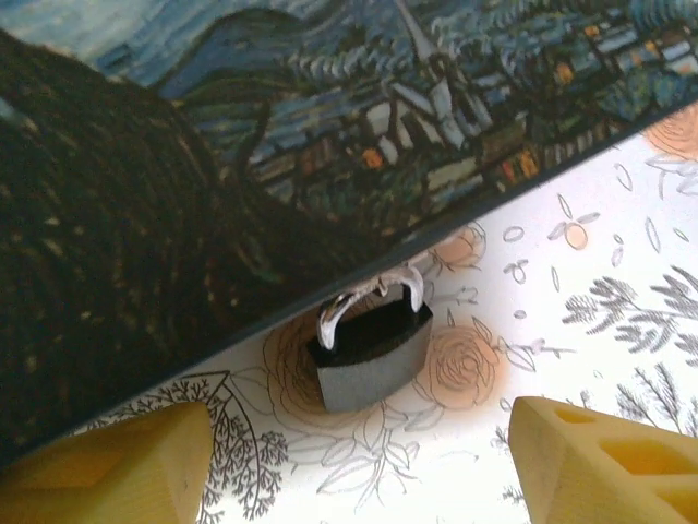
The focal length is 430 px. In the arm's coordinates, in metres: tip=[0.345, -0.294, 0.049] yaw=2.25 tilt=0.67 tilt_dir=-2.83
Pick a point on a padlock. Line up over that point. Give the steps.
Padlock: at (370, 356)
Spot straight below the gripper: (342, 406)
Error right in the picture ≈ 0.003 m
Error up in the picture ≈ 0.014 m
Picture right, in the arm's axes = (cos(yaw), sin(yaw)) = (cos(2.25), sin(2.25)) = (-0.628, 0.778)
Picture up, in the arm's axes = (-sin(yaw), cos(yaw)) = (-0.778, -0.628)
Move = error right × picture right + error up × picture up = 0.003 × (-0.628, 0.778) + 0.014 × (-0.778, -0.628) = (-0.013, -0.006) m
Goal = tip + move = (0.345, -0.294) + (-0.013, -0.006) = (0.332, -0.300) m
Length of the move = √((-0.013)² + (-0.006)²) = 0.014 m
Lined up before moving (within 0.02 m)? 0.014 < 0.02, so yes
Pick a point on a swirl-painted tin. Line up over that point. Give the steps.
Swirl-painted tin: at (272, 131)
Spot straight below the gripper: (342, 406)
Error right in the picture ≈ -0.023 m
Error up in the picture ≈ 0.044 m
Picture right, in the arm's axes = (cos(yaw), sin(yaw)) = (cos(2.25), sin(2.25)) = (-0.628, 0.778)
Picture up, in the arm's axes = (-sin(yaw), cos(yaw)) = (-0.778, -0.628)
Move = error right × picture right + error up × picture up = -0.023 × (-0.628, 0.778) + 0.044 × (-0.778, -0.628) = (-0.020, -0.046) m
Goal = tip + move = (0.345, -0.294) + (-0.020, -0.046) = (0.325, -0.340) m
Length of the move = √((-0.020)² + (-0.046)²) = 0.050 m
Lined up before moving (within 0.02 m)? 0.050 ≥ 0.02, so no
